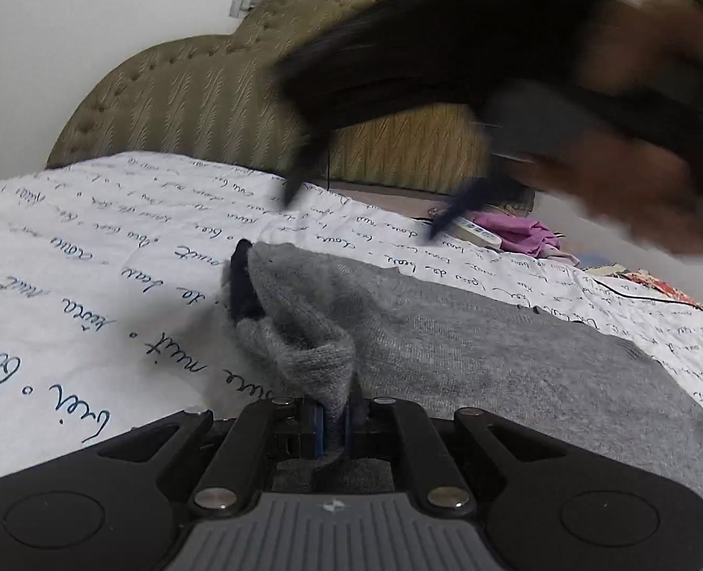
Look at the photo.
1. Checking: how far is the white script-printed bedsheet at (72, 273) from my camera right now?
approx. 22.6 cm
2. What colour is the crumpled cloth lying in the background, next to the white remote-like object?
Pinkish purple
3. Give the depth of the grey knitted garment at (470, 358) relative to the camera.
approx. 25.3 cm
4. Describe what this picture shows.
A black gripper pinches a fold of grey knitted fabric on a bed with a white script-printed sheet, while a blurred hand holding a dark device appears above and a padded headboard stands behind.
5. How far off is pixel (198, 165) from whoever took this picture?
approx. 60.0 cm
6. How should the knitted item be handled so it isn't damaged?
Pinch a thick fold gently and lift it slowly, so the knit doesn't stretch or snag.
